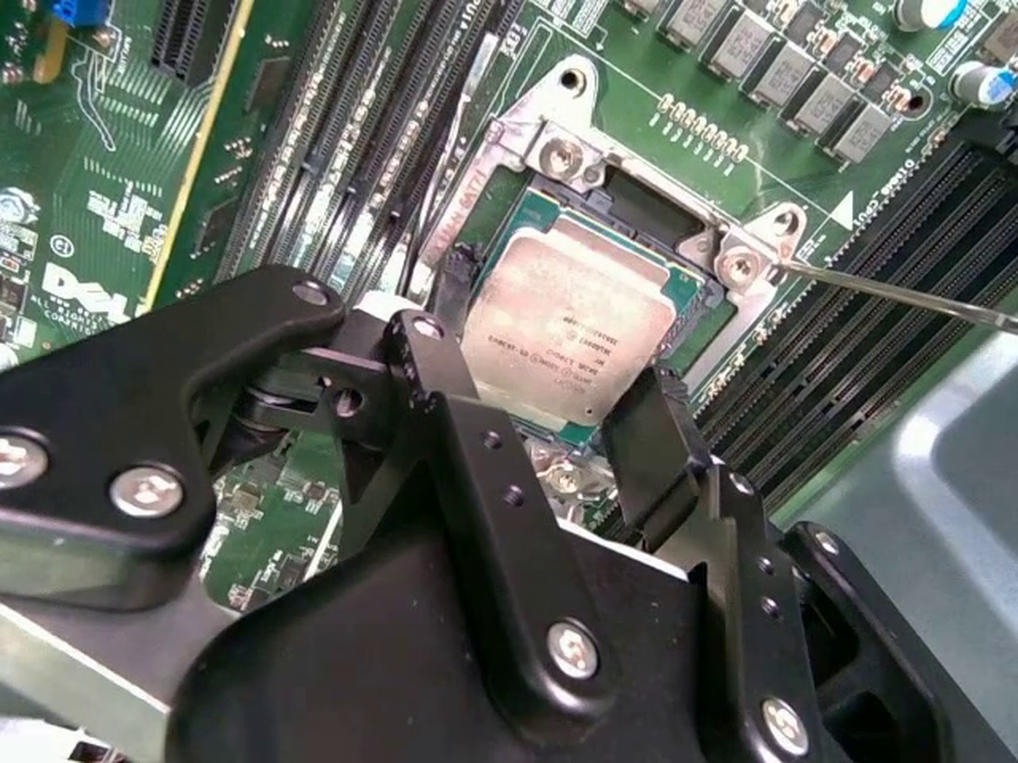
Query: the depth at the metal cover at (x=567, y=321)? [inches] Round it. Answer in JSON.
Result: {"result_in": 6}
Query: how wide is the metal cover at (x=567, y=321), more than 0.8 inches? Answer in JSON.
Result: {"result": true}
